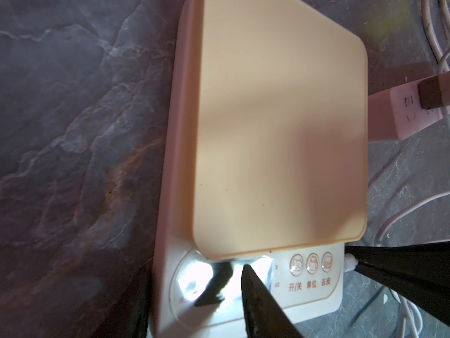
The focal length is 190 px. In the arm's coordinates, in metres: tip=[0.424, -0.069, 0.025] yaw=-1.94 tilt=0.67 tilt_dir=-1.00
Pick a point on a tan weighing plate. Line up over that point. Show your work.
Tan weighing plate: at (279, 131)
Spot straight below the gripper: (196, 275)
Gap right in the image: about 0.043 m
Gap up in the image: about 0.069 m
Image right, in the arm's axes = (cos(yaw), sin(yaw)) = (cos(-1.94), sin(-1.94)) = (-0.361, -0.933)
Image up, in the arm's axes = (-sin(yaw), cos(yaw)) = (0.933, -0.361)
Move = gap right * image right + gap up * image up = 0.043 * (-0.361, -0.933) + 0.069 * (0.933, -0.361) = (0.049, -0.065) m
Target = tip + move = (0.424, -0.069) + (0.049, -0.065) = (0.473, -0.134) m
Length of the move = sqrt(0.049^2 + (-0.065)^2) = 0.081 m
Already lined up (within 0.02 m)? 0.081 >= 0.02, so no
